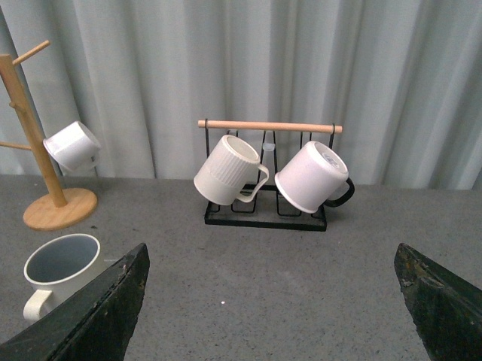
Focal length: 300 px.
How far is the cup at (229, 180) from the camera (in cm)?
51.3
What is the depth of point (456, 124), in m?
0.623
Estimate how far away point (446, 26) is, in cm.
54.0
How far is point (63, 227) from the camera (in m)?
0.551
